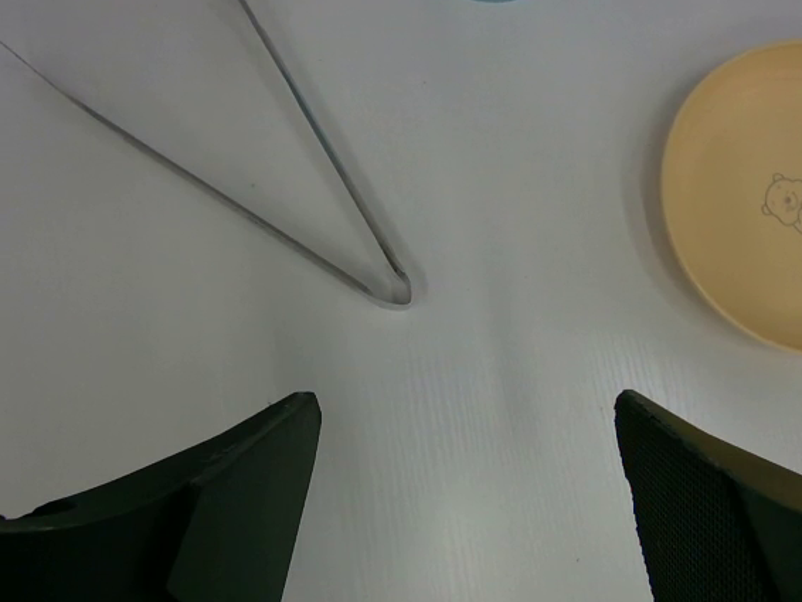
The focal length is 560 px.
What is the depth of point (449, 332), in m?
0.34
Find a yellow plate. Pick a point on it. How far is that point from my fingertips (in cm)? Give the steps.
Where the fingertips would meet: pixel (462, 405), depth ≈ 14.9 cm
Yellow plate: pixel (784, 159), depth ≈ 35.7 cm
Ahead = object depth - fingertip depth = 35.7 - 14.9 = 20.8 cm
Right of the fingertips ≈ 21.1 cm
Down from the fingertips ≈ -13.3 cm
Total distance = sqrt(ahead^2 + right^2 + down^2) = sqrt(20.8^2 + 21.1^2 + (-13.3)^2) = 32.5 cm
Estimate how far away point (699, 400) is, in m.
0.34
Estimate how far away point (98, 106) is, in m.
0.34
